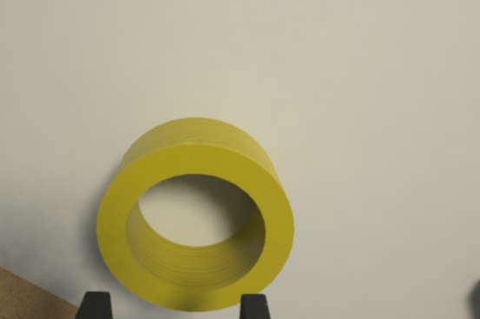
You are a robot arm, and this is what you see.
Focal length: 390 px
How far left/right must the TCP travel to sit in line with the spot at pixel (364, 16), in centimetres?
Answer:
My estimate is 9.5 centimetres right.
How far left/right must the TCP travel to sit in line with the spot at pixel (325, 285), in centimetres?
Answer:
My estimate is 10.1 centimetres right.
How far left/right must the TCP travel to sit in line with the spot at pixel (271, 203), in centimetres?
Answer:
My estimate is 4.6 centimetres right.
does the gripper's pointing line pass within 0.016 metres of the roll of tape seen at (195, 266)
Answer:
nope
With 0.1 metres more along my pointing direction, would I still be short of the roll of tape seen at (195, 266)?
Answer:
nope
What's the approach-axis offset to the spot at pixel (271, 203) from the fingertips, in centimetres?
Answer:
5.7 centimetres ahead.
